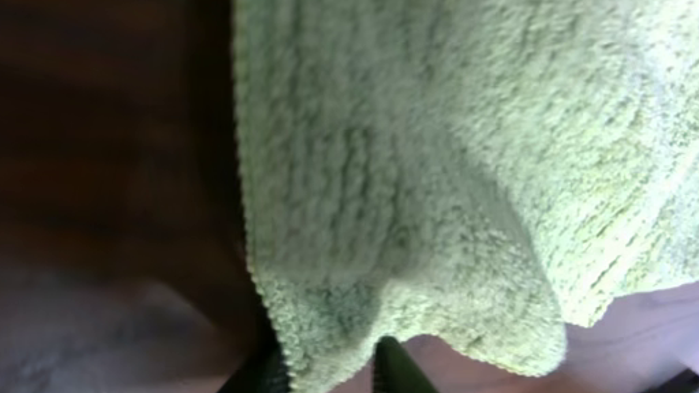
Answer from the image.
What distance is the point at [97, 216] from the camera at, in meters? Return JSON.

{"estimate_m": 0.060}

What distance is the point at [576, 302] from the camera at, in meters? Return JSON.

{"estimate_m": 0.166}

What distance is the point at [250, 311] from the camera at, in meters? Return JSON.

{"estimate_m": 0.086}

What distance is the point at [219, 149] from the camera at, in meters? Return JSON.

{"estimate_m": 0.064}

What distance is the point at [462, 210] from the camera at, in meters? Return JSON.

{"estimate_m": 0.097}

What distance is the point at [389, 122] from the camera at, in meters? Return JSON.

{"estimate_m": 0.078}

